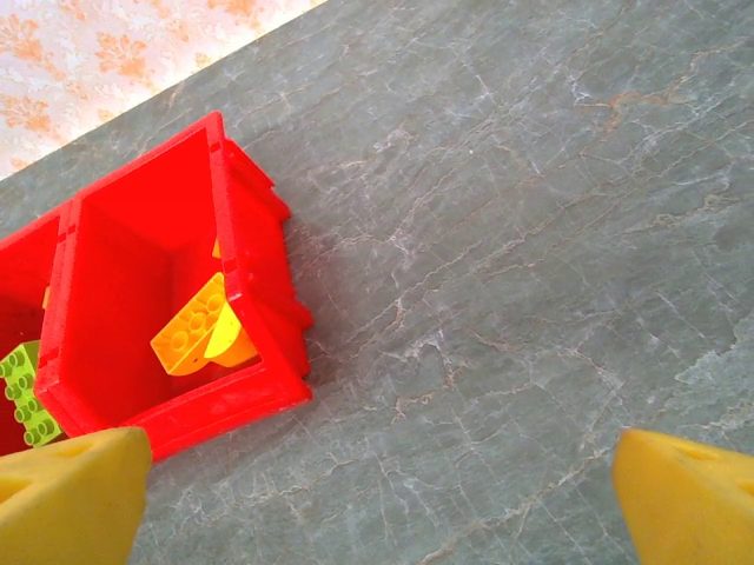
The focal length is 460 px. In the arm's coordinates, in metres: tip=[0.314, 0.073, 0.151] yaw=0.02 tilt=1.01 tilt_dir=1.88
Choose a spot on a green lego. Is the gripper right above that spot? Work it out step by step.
Green lego: pixel (19, 365)
Spot straight below the gripper: (510, 491)
Offset right in the picture ~ -0.279 m
Offset up in the picture ~ 0.074 m
Picture right, in the arm's axes = (cos(yaw), sin(yaw)) = (cos(0.02), sin(0.02)) = (1.000, 0.020)
Picture up, in the arm's axes = (-sin(yaw), cos(yaw)) = (-0.020, 1.000)
Move = offset right * picture right + offset up * picture up = -0.279 * (1.000, 0.020) + 0.074 * (-0.020, 1.000) = (-0.280, 0.068) m
Goal = tip + move = (0.314, 0.073) + (-0.280, 0.068) = (0.034, 0.141) m
Length of the move = sqrt((-0.280)**2 + 0.068**2) = 0.288 m
Lined up (within 0.02 m)? 0.288 >= 0.02, so no
